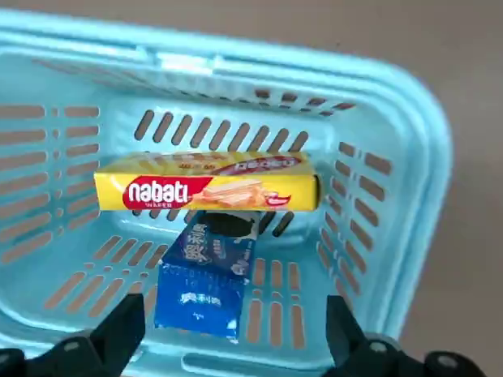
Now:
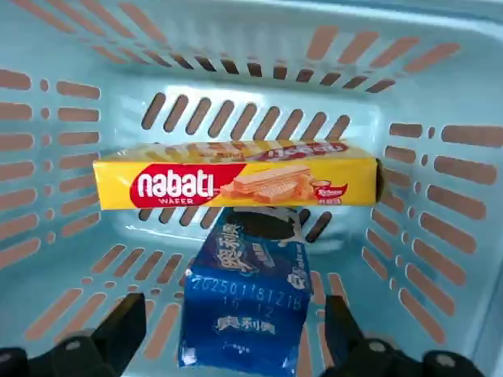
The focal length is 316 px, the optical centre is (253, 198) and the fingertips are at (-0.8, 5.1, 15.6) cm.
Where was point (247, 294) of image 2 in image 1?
[201, 277]
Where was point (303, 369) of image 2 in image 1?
[252, 333]
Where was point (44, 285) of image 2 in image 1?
[55, 269]
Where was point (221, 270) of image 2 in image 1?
[184, 260]
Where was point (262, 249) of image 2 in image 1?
[220, 244]
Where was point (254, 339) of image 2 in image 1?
[207, 309]
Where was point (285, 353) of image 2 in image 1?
[227, 318]
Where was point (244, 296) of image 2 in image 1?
[199, 279]
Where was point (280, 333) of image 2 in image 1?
[224, 305]
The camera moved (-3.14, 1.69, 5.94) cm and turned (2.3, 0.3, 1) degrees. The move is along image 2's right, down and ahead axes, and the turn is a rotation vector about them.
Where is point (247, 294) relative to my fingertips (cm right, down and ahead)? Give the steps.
Match in image 1: (201, 277)
Lens distortion: small
Without the rotation = (201, 277) rotated by (-2.3, -0.3, -1) degrees = (200, 292)
Disparity in x = 200 - 247 = -47 px
Pixels from centre = 200 - 253 = -53 px
Depth = (focal length * move right - pixels from centre * move ahead) / disparity = (316 * (-3.14) - (-53) * 5.94) / (-47) = (-992.24 - (-314.82)) / (-47) = -677.42 / (-47) = 14.4 cm
Right of the camera = (x - centre x) * depth / focal length = (247 - 253) * 14.4 / 316 = -0.3 cm
Down from the camera = (y - centre y) * depth / focal length = (294 - 198) * 14.4 / 316 = 4.4 cm
From the fingertips = (right, down, depth) - fingertips = (-0.3, 4.4, 14.4) - (-0.8, 5.1, 15.6) = (0.5, -0.7, -1.2) cm
Between the fingers? yes
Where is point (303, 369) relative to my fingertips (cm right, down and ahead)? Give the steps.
Match in image 1: (252, 333)
Lens distortion: small
Without the rotation = (252, 333) rotated by (-2.3, -0.3, -1) degrees = (253, 348)
Disparity in x = 253 - 303 = -50 px
Pixels from centre = 253 - 253 = 0 px
Depth = (focal length * move right - pixels from centre * move ahead) / disparity = (316 * (-3.14) - 0 * 5.94) / (-50) = (-992.24 - 0) / (-50) = -992.24 / (-50) = 19.8 cm
Right of the camera = (x - centre x) * depth / focal length = (303 - 253) * 19.8 / 316 = 3.1 cm
Down from the camera = (y - centre y) * depth / focal length = (369 - 198) * 19.8 / 316 = 10.7 cm
From the fingertips = (right, down, depth) - fingertips = (3.1, 10.7, 19.8) - (-0.8, 5.1, 15.6) = (3.9, 5.6, 4.2) cm
Between the fingers? no
